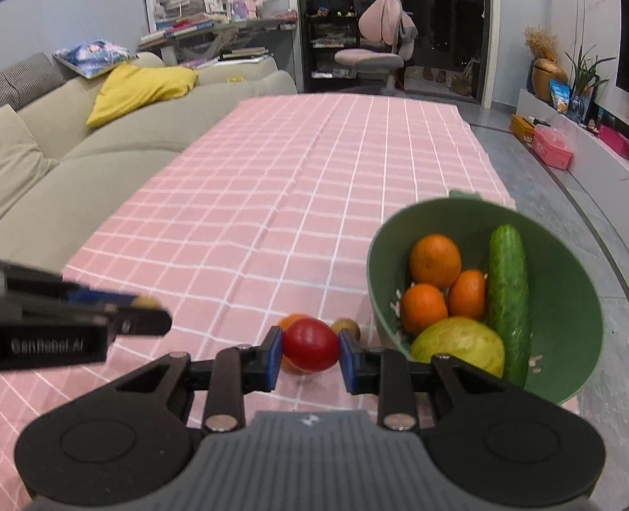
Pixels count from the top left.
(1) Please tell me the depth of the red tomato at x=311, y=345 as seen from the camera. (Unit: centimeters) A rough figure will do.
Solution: 13
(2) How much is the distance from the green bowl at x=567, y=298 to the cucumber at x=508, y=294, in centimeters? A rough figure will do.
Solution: 7
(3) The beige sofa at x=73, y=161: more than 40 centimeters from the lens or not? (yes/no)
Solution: Yes.
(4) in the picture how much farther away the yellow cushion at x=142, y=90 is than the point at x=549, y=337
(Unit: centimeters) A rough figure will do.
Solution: 74
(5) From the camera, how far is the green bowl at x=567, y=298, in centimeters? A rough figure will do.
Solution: 19
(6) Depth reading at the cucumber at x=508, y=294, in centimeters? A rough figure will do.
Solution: 20
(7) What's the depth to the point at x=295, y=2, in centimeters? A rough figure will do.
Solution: 189
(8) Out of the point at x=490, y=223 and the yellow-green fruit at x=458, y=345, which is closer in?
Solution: yellow-green fruit at x=458, y=345
